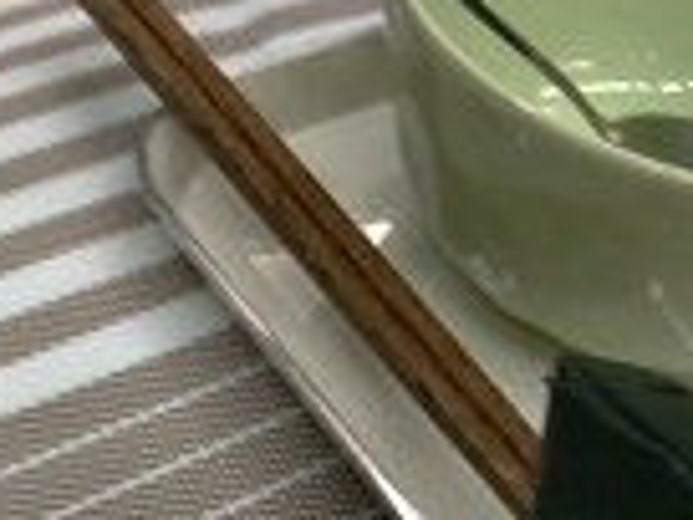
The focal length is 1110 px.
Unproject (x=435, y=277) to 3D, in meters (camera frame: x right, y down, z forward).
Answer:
(0.017, 0.004, 0.238)

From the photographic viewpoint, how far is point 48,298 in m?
0.22

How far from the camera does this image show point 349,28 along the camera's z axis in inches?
11.90

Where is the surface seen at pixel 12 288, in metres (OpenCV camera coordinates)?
(-0.069, 0.005, 0.223)

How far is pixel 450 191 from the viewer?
19.8 centimetres

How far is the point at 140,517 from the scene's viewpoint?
0.619 feet

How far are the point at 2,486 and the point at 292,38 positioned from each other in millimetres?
153

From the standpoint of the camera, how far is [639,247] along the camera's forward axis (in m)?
0.18

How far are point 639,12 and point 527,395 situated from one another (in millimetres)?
91

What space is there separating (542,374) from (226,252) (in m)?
0.07

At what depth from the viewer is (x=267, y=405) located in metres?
0.21

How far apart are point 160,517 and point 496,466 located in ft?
0.19

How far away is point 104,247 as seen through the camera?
23.6cm

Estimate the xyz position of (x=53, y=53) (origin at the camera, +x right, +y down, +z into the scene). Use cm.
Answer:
(-7.6, -5.3, 28.4)

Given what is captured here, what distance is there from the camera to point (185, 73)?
0.24m

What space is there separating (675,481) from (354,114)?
195mm

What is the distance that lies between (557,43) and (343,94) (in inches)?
1.89

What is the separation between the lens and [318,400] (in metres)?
0.20
